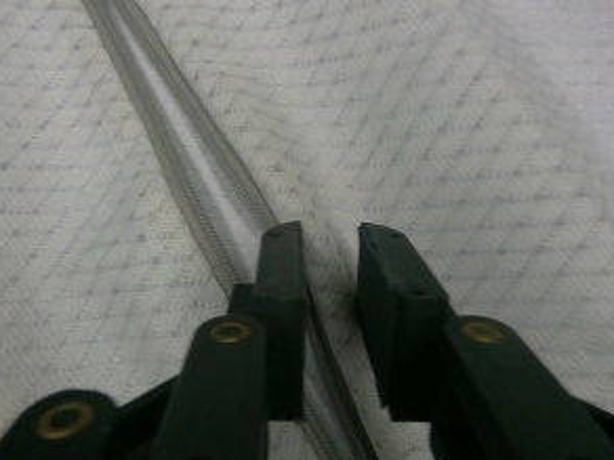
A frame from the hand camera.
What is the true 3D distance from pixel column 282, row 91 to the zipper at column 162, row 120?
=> 3.8 cm.
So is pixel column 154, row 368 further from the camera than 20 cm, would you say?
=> No.
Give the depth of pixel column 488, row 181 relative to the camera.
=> 13.4 cm.
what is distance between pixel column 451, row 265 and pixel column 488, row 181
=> 2.8 cm.
